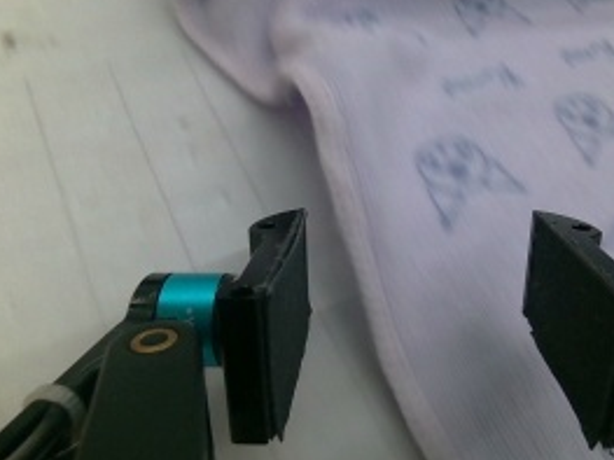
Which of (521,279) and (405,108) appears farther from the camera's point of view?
(405,108)

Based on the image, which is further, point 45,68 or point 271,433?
point 45,68

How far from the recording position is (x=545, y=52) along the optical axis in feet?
0.562

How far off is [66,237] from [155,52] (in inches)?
2.41

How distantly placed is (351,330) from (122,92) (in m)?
0.087

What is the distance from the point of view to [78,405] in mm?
69

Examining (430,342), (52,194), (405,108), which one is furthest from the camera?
(405,108)

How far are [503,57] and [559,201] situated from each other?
65 mm

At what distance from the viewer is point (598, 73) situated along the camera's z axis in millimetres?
169

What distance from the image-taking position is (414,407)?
0.100 metres

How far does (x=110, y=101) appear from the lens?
136 mm

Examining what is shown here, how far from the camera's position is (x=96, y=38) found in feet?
0.484

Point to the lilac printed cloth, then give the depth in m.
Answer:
(575, 122), 0.154 m

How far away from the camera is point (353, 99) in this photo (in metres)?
0.124

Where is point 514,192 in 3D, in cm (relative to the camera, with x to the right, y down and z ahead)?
(5.4, -1.0, 12.6)

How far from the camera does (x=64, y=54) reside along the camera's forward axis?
143mm

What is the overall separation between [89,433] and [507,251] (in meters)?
0.089

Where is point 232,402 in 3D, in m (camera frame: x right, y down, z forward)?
(-0.010, 0.024, 0.071)
